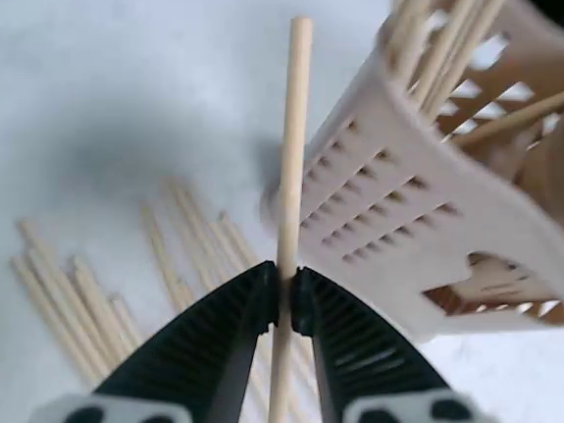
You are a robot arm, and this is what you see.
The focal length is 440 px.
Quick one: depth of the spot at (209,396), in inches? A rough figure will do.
~3 inches
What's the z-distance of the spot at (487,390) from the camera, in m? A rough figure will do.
~0.29 metres
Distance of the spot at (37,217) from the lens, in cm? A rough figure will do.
~25 centimetres
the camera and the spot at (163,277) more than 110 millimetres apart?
yes
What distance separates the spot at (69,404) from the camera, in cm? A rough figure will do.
~8 centimetres
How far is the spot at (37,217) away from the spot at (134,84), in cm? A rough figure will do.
~10 centimetres
